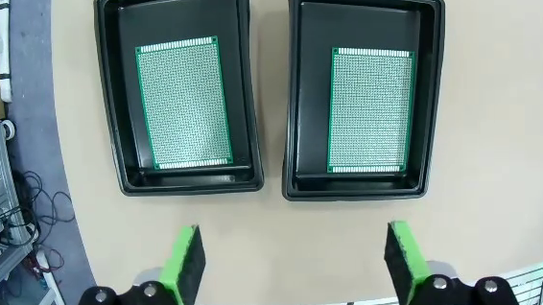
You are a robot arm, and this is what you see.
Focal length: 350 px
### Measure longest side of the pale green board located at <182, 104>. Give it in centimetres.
12.0 cm.

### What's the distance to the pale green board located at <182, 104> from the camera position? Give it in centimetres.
30.8 cm.

